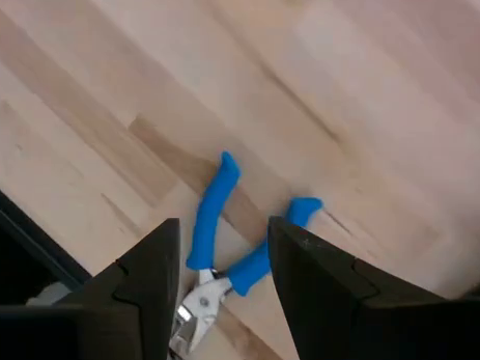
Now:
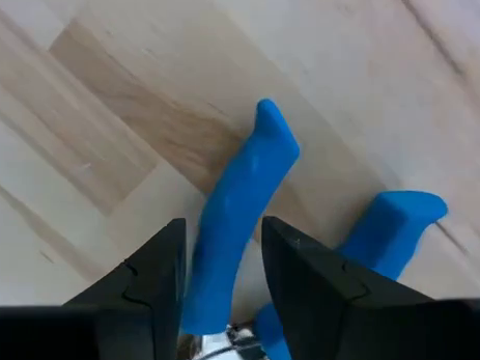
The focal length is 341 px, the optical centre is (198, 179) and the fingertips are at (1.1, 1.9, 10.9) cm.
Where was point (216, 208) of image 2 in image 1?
[204, 205]
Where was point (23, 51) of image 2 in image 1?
[118, 130]
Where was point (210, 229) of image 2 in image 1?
[199, 212]
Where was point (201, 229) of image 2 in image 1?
[197, 215]
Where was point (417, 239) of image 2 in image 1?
[307, 217]
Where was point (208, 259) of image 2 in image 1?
[200, 233]
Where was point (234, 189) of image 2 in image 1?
[212, 196]
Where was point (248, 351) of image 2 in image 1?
[223, 284]
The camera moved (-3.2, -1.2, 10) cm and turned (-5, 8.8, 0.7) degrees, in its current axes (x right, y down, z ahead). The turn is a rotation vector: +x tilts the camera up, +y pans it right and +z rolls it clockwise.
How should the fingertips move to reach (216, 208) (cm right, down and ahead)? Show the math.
In image 1: (204, 205)
Lens distortion: small
With the camera's turn undone = (204, 205) rotated by (5, -8.8, -0.7) degrees = (152, 175)
Shift in x = 152 - 216 = -64 px
Pixels from centre = 152 - 198 = -46 px
Depth = (focal length * move right - pixels from centre * move ahead) / shift = (341 * (-3.2) - (-46) * 10) / (-64) = (-1091.2 - (-460)) / (-64) = -631.2 / (-64) = 9.9 cm
Right of the camera = (x - centre x) * depth / focal length = (216 - 198) * 9.9 / 341 = 0.5 cm
Down from the camera = (y - centre y) * depth / focal length = (208 - 179) * 9.9 / 341 = 0.8 cm
Offset = (right, down, depth) - fingertips = (0.5, 0.8, 9.9) - (1.1, 1.9, 10.9) = (-0.6, -1.1, -1.0) cm
Between the fingers? maybe
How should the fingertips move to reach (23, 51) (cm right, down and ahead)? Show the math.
In image 1: (118, 130)
Lens distortion: small
With the camera's turn undone = (118, 130) rotated by (5, -8.8, -0.7) degrees = (57, 97)
Shift in y = 97 - 51 = 46 px
Pixels from centre = 97 - 179 = -82 px
Depth = (focal length * move down - pixels from centre * move ahead) / shift = (341 * (-1.2) - (-82) * 10) / 46 = (-409.2 - (-820)) / 46 = 410.8 / 46 = 8.9 cm
Right of the camera = (x - centre x) * depth / focal length = (23 - 198) * 8.9 / 341 = -4.6 cm
Down from the camera = (y - centre y) * depth / focal length = (51 - 179) * 8.9 / 341 = -3.3 cm
Offset = (right, down, depth) - fingertips = (-4.6, -3.3, 8.9) - (1.1, 1.9, 10.9) = (-5.7, -5.2, -2.0) cm
Between the fingers? no
